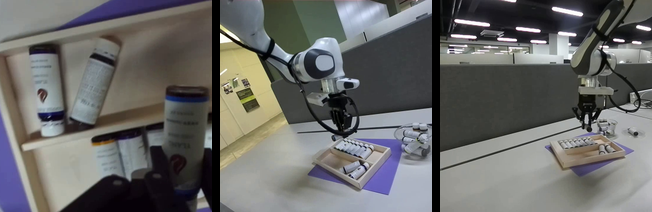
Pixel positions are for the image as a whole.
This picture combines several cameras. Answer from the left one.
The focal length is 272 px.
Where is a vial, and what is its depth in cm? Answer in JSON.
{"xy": [185, 126], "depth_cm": 14.8}
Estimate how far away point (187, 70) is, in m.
0.260
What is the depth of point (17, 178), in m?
0.274
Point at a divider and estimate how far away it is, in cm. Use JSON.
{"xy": [124, 121], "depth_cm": 24.7}
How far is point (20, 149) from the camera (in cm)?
24.1
